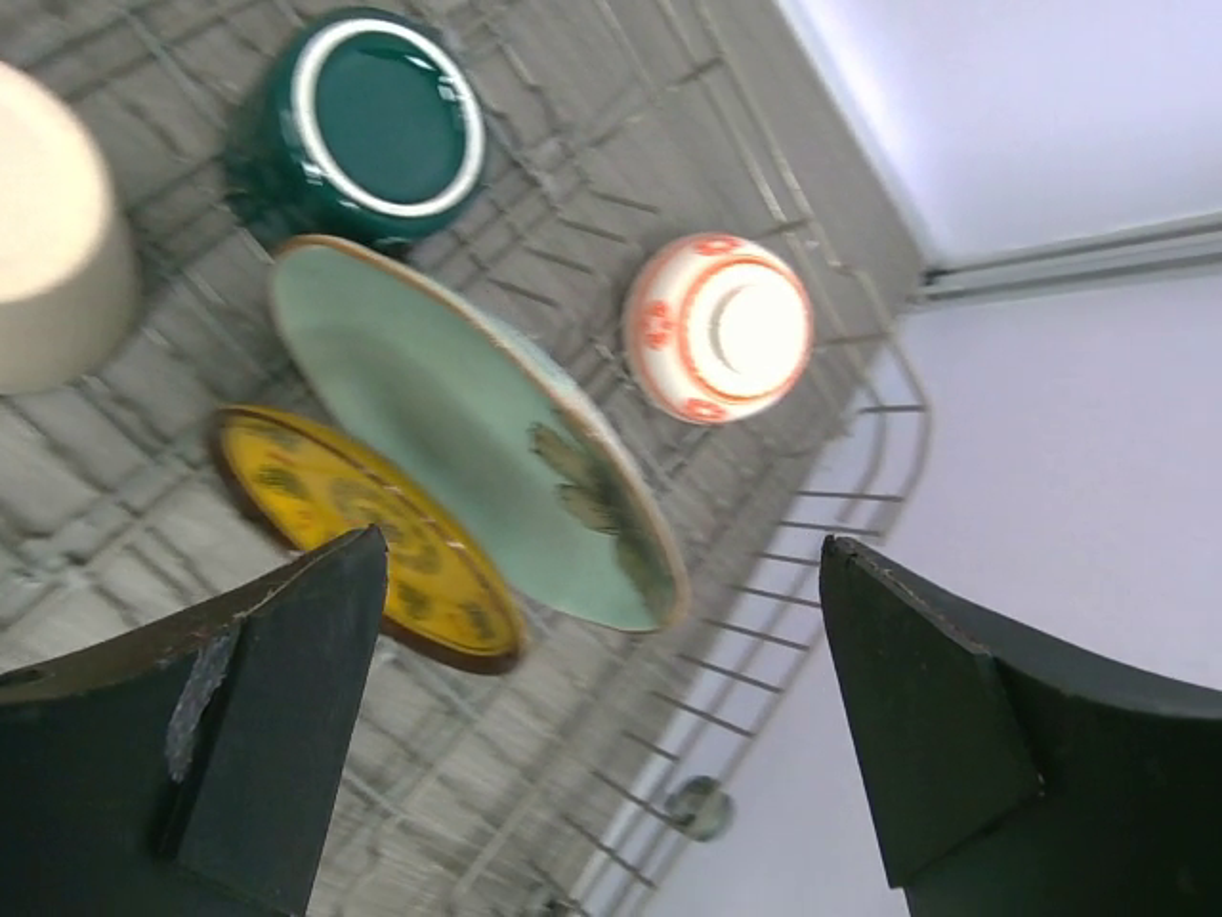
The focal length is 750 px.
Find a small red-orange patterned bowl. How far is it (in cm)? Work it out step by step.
Location: (718, 316)
Endpoints: (625, 328), (814, 328)
Span in pixels = 814 − 625 = 189 px
Actual span ≈ 10.7 cm
Depth = focal length × actual span ÷ span in pixels = 750 × 10.7 ÷ 189 = 42.5 cm
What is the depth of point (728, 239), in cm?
41.9
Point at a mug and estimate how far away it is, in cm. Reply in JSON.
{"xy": [358, 138], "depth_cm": 26.5}
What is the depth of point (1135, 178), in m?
0.51
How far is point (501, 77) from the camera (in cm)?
39.4
